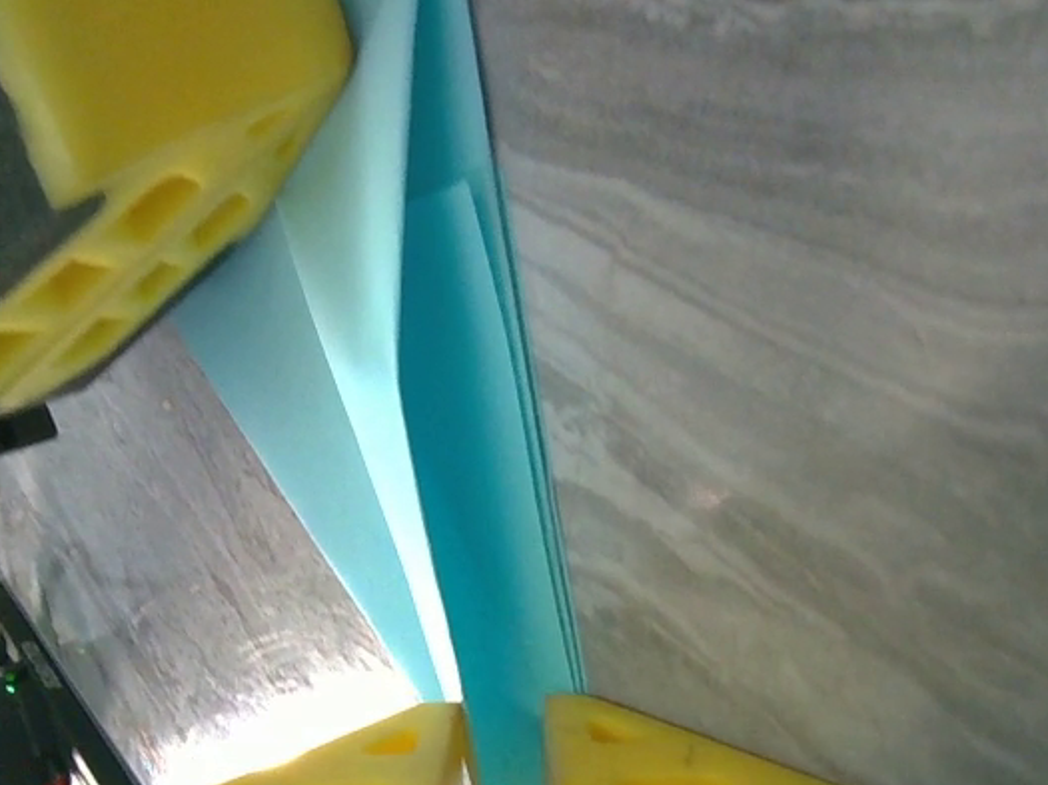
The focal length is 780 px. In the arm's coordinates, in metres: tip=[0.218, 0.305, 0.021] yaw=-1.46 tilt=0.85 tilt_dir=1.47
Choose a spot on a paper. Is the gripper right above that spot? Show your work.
Paper: pixel (464, 360)
Where the gripper would land: (535, 717)
Gap right in the picture ~ -0.010 m
Gap up in the picture ~ 0.043 m
Picture right, in the arm's axes = (cos(yaw), sin(yaw)) = (cos(-1.46), sin(-1.46)) = (0.111, -0.994)
Picture up, in the arm's axes = (-sin(yaw), cos(yaw)) = (0.994, 0.111)
Move = gap right * picture right + gap up * picture up = -0.010 * (0.111, -0.994) + 0.043 * (0.994, 0.111) = (0.042, 0.015) m
New position = tip + move = (0.218, 0.305) + (0.042, 0.015) = (0.260, 0.320) m
Length of the move = sqrt(0.042**2 + 0.015**2) = 0.045 m
Lined up (within 0.02 m)? 0.045 >= 0.02, so no
